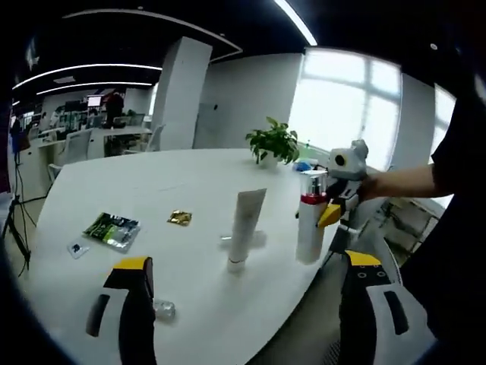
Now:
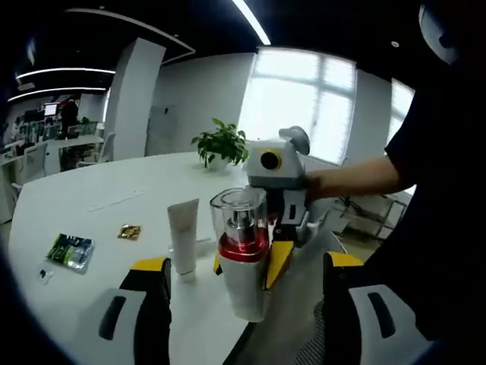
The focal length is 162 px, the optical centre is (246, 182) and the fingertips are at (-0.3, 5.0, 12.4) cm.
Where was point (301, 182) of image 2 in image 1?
[361, 177]
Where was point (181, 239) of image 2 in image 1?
[243, 227]
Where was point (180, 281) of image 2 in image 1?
[228, 270]
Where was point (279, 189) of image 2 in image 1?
[345, 180]
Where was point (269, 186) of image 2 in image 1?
[340, 177]
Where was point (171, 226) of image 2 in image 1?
[237, 212]
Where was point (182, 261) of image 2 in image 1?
[239, 249]
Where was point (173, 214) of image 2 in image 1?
[241, 200]
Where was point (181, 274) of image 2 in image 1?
[233, 262]
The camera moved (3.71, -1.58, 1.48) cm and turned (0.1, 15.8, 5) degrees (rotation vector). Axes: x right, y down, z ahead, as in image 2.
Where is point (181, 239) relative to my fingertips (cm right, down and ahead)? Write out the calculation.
In image 1: (243, 227)
Lens distortion: too large to triangulate
Depth ≈ 23.9 cm
Right of the camera ≈ -10.8 cm
Down from the camera ≈ 9.5 cm
From the fingertips = (right, down, depth) − fingertips = (-10.8, 9.5, 23.9) − (-0.3, 5.0, 12.4) = (-10.5, 4.5, 11.5) cm
Between the fingers? no
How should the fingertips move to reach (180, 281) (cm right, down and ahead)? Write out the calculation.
In image 1: (228, 270)
Lens distortion: too large to triangulate
Depth ≈ 27.6 cm
Right of the camera ≈ -14.1 cm
Down from the camera ≈ 21.2 cm
From the fingertips = (right, down, depth) − fingertips = (-14.1, 21.2, 27.6) − (-0.3, 5.0, 12.4) = (-13.8, 16.2, 15.2) cm
Between the fingers? no
